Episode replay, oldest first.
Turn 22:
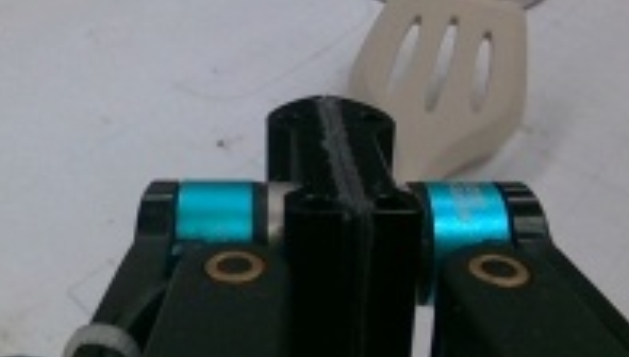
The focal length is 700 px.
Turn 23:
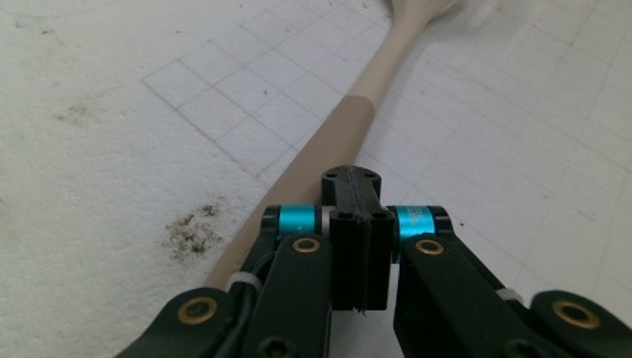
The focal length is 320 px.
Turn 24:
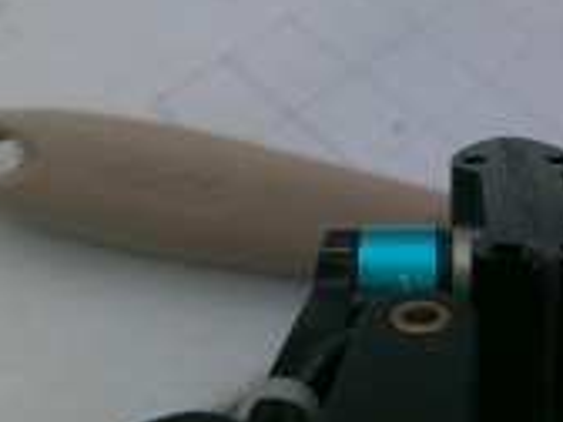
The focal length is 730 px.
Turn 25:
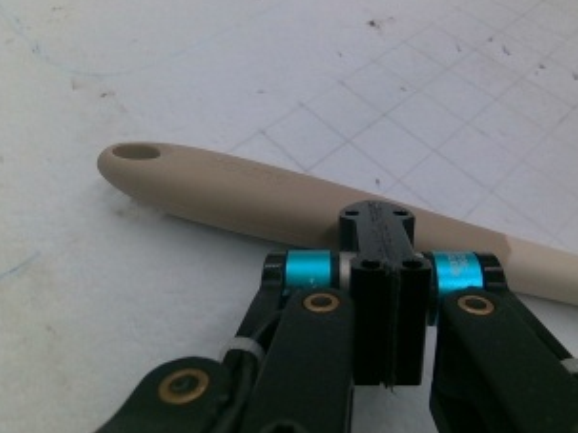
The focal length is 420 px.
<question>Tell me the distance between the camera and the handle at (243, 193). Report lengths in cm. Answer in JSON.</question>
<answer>{"value_cm": 10.7}</answer>
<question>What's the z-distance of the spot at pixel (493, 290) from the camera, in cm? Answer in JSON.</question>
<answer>{"value_cm": 7.2}</answer>
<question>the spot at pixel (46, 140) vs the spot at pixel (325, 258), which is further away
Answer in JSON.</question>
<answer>{"value": "spot at pixel (46, 140)"}</answer>
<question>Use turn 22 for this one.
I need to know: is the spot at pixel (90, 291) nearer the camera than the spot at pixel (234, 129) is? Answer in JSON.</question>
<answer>{"value": true}</answer>
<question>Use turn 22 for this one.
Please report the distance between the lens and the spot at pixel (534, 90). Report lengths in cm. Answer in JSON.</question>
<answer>{"value_cm": 36.6}</answer>
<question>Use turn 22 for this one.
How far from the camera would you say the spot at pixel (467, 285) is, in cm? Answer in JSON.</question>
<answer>{"value_cm": 7.0}</answer>
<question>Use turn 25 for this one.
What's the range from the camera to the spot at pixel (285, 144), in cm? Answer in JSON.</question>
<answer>{"value_cm": 14.5}</answer>
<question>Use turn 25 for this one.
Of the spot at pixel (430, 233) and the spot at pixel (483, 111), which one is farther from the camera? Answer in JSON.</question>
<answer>{"value": "spot at pixel (483, 111)"}</answer>
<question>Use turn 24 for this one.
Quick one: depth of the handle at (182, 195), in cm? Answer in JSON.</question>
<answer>{"value_cm": 13.0}</answer>
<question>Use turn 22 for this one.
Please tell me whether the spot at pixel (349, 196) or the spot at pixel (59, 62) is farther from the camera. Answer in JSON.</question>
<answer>{"value": "spot at pixel (59, 62)"}</answer>
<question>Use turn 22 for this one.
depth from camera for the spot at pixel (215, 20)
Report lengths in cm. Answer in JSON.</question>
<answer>{"value_cm": 39.5}</answer>
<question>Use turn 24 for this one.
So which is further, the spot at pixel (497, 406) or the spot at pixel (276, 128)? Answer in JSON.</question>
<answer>{"value": "spot at pixel (276, 128)"}</answer>
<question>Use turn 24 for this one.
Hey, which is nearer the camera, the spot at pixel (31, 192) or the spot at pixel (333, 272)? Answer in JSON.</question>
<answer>{"value": "spot at pixel (333, 272)"}</answer>
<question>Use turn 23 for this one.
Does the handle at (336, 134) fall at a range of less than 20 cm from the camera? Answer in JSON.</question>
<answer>{"value": true}</answer>
